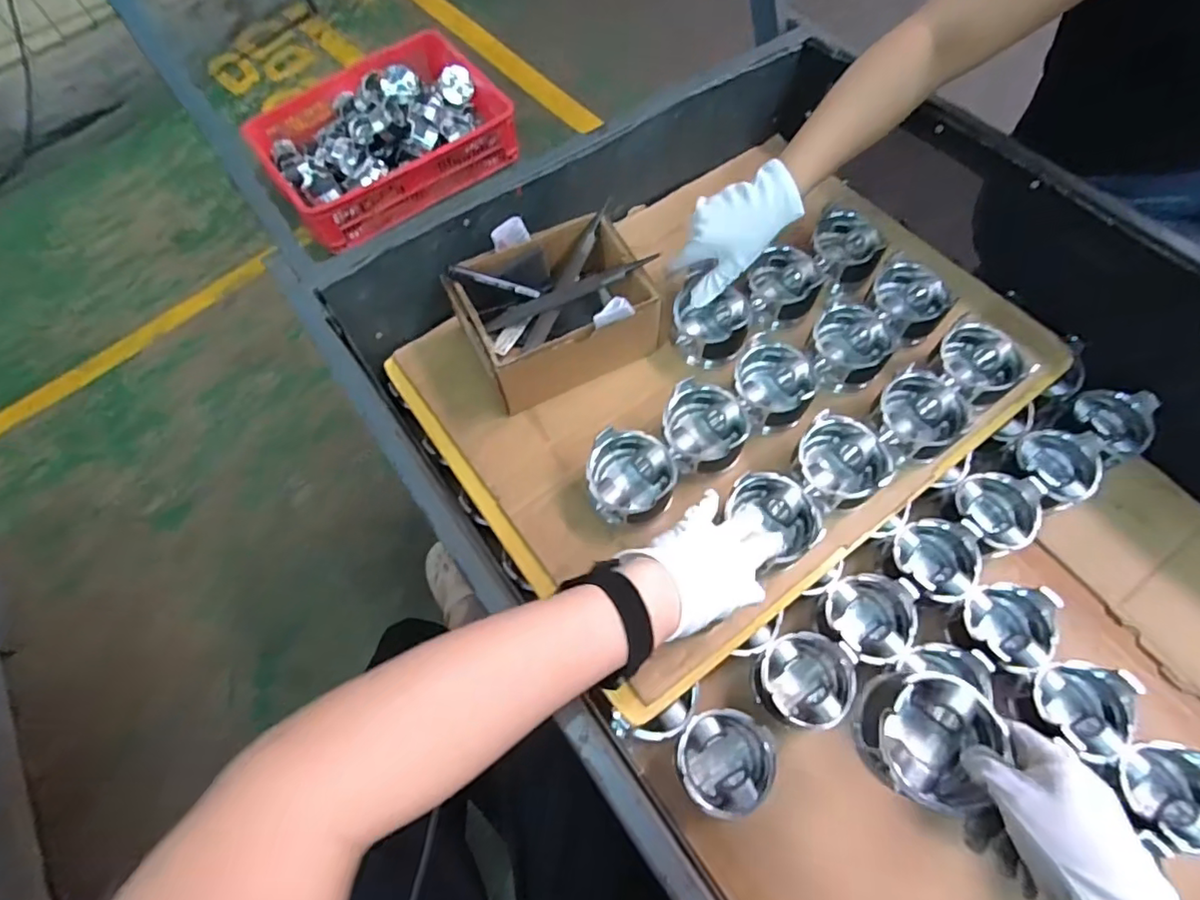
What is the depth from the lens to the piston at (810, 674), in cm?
56.4
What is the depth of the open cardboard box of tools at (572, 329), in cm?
64.9
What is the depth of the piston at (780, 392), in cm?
62.8
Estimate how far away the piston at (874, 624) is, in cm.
58.0
